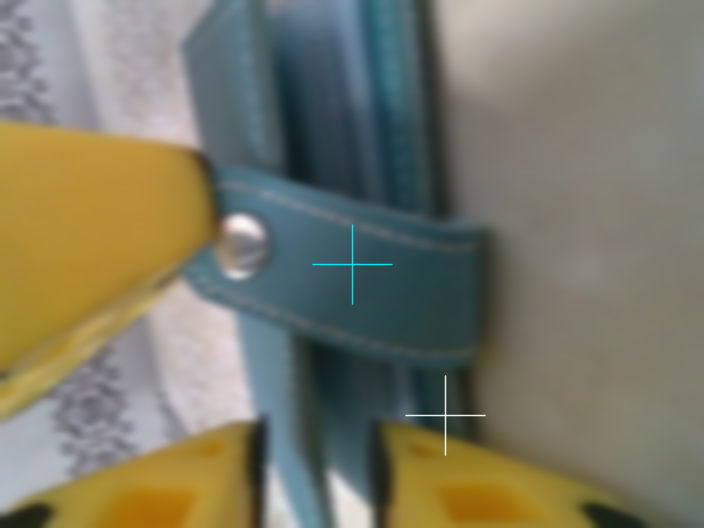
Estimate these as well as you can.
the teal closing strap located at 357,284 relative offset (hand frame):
5 mm right, 34 mm up, 3 mm back.
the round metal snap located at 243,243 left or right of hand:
Left.
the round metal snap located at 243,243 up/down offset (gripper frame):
38 mm up.
